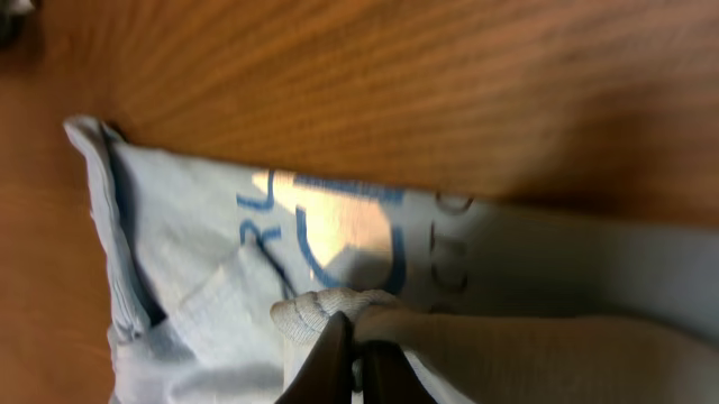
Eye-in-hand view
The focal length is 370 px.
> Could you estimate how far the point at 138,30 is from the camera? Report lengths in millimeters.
226 mm.
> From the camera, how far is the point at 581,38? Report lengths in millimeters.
109 mm.
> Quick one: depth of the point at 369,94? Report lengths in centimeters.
15.0 cm.
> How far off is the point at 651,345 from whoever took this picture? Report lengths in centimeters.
10.1 cm.
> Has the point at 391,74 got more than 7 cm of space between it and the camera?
Yes.
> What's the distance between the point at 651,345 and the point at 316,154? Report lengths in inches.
5.4 in.
